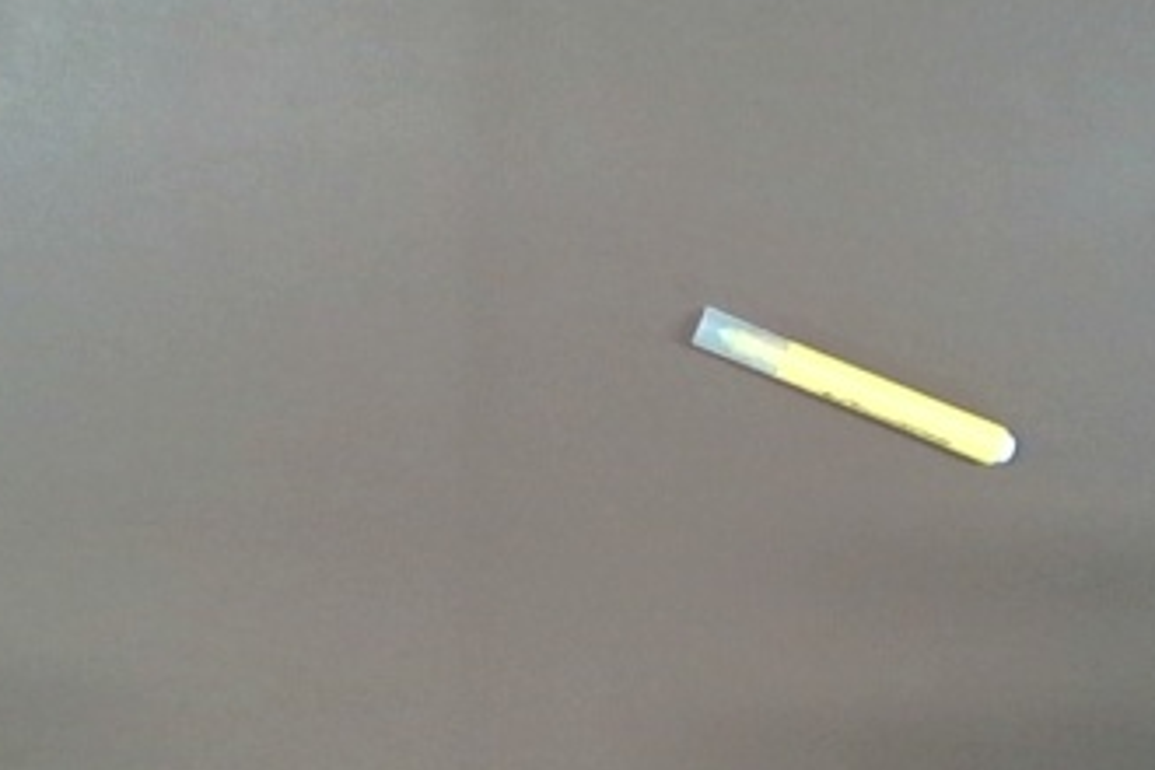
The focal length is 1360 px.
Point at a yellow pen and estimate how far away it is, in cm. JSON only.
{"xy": [855, 386], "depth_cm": 52.1}
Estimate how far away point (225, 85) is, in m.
0.514
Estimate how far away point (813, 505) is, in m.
0.540
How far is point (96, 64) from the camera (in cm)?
51.3
